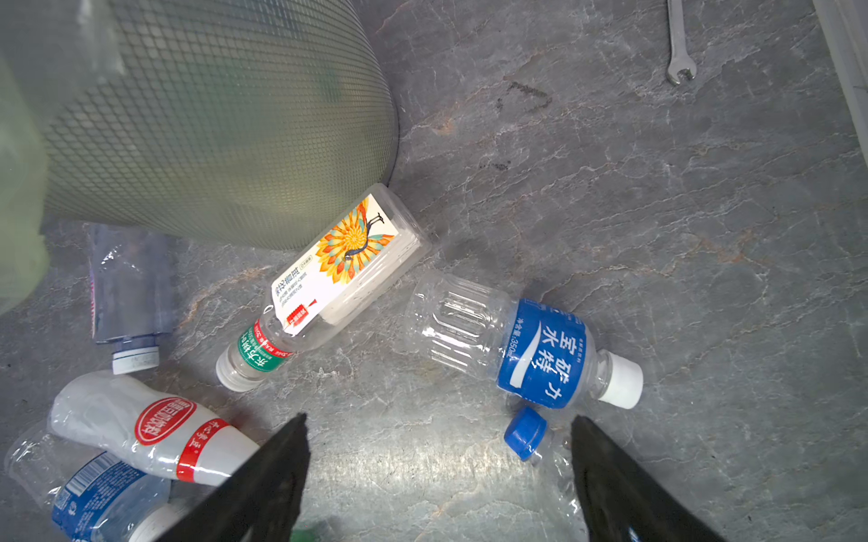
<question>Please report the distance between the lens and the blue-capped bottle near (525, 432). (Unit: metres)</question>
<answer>0.213 m</answer>
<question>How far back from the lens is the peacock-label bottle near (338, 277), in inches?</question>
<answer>8.9 in</answer>
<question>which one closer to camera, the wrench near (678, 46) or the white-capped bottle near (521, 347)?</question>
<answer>The white-capped bottle</answer>
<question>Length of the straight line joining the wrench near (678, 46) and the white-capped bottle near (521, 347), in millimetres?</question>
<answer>278 mm</answer>
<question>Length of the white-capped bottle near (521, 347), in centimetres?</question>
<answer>16.2 cm</answer>
